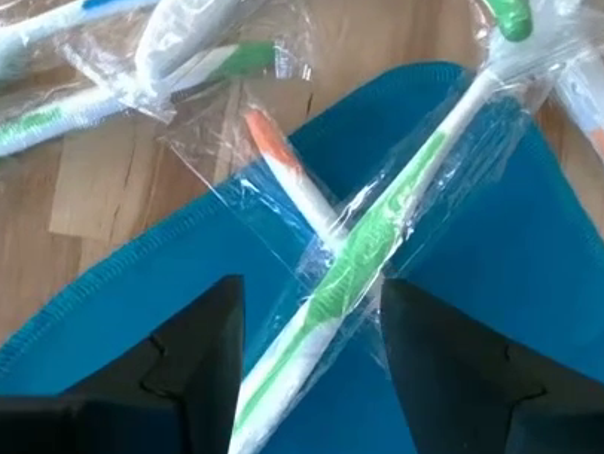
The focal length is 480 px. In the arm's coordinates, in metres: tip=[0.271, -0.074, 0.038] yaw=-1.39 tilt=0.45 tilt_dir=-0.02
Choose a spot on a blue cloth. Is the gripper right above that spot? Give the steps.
Blue cloth: pixel (519, 264)
Where the gripper would land: (301, 301)
Gap right in the image ≈ 0.068 m
Gap up in the image ≈ 0.009 m
Image right, in the arm's axes = (cos(yaw), sin(yaw)) = (cos(-1.39), sin(-1.39)) = (0.180, -0.984)
Image up, in the arm's axes = (-sin(yaw), cos(yaw)) = (0.984, 0.180)
Move = gap right × image right + gap up × image up = 0.068 × (0.180, -0.984) + 0.009 × (0.984, 0.180) = (0.021, -0.065) m
Goal = tip + move = (0.271, -0.074) + (0.021, -0.065) = (0.292, -0.139) m
Distance to move = √(0.021² + (-0.065)²) = 0.068 m
Lined up (within 0.02 m)? 0.068 ≥ 0.02, so no
